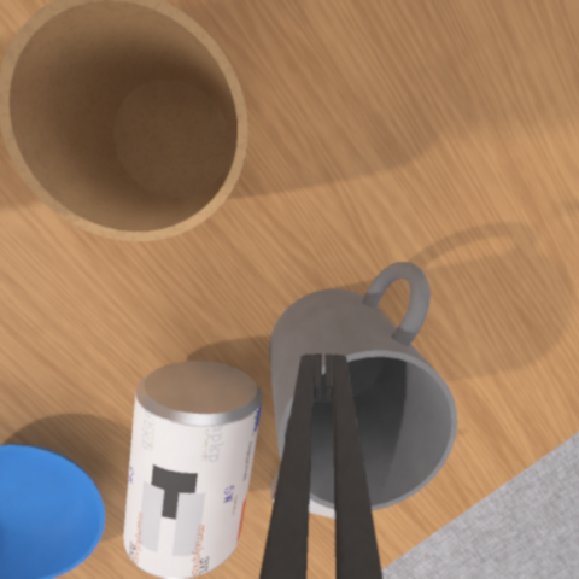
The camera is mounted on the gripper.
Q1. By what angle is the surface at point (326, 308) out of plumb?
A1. about 0 degrees

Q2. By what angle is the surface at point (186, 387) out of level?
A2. about 90 degrees

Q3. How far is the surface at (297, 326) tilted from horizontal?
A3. about 90 degrees

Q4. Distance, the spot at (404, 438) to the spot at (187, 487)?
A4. about 12.4 cm

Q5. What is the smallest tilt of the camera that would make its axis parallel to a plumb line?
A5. about 16 degrees

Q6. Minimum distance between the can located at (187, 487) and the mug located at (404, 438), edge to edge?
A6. about 0.8 cm

